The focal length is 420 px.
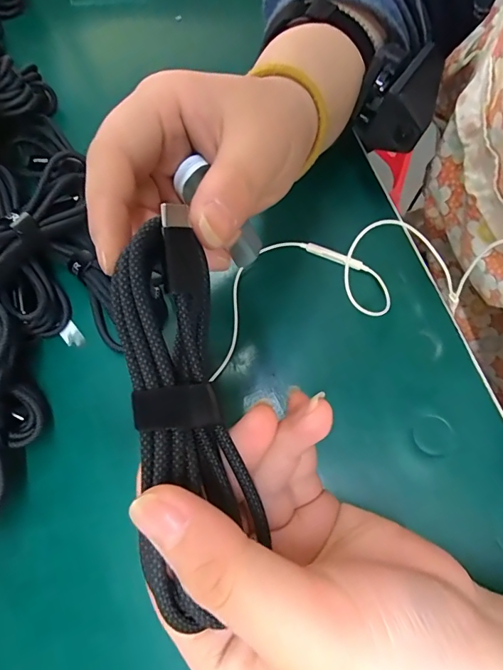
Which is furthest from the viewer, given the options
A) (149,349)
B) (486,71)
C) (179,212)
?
(486,71)

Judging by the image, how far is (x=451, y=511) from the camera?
0.21 meters

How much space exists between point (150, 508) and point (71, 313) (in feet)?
0.60

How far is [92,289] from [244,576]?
0.19 m

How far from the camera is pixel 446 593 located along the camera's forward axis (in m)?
0.12

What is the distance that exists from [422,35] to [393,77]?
5.4 centimetres

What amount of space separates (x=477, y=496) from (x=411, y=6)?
10.68 inches

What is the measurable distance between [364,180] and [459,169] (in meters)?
0.06

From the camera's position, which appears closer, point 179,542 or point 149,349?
point 179,542

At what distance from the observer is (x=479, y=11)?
9.53 inches

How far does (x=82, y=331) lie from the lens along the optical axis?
0.25m

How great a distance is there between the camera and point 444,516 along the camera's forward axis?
208mm

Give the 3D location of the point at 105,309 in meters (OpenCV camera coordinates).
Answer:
(-0.086, -0.015, 0.242)

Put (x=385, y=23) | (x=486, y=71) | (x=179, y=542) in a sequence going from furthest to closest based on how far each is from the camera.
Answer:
(x=385, y=23), (x=486, y=71), (x=179, y=542)

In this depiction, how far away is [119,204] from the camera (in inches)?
5.05

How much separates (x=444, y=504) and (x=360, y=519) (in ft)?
0.27

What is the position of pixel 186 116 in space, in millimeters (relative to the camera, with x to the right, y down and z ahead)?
(-23, -78, 147)

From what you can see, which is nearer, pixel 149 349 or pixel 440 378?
pixel 149 349

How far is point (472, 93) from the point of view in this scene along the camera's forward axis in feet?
0.70

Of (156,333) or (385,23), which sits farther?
(385,23)

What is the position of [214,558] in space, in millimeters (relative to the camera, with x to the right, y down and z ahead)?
(-9, 51, 96)

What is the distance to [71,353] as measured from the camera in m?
0.25

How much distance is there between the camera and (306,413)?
0.412 ft
